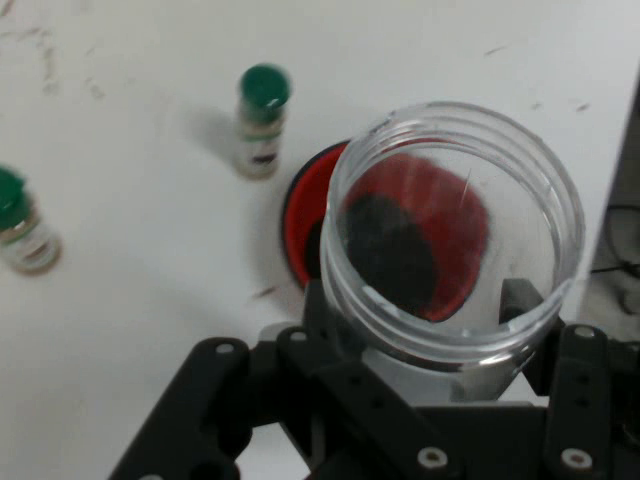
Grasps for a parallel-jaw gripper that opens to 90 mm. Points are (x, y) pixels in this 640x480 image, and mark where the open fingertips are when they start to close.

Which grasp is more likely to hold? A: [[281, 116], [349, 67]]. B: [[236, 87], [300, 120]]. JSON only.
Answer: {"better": "B", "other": "finger_hits_object"}

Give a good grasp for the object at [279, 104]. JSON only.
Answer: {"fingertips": [[223, 107], [301, 115]]}

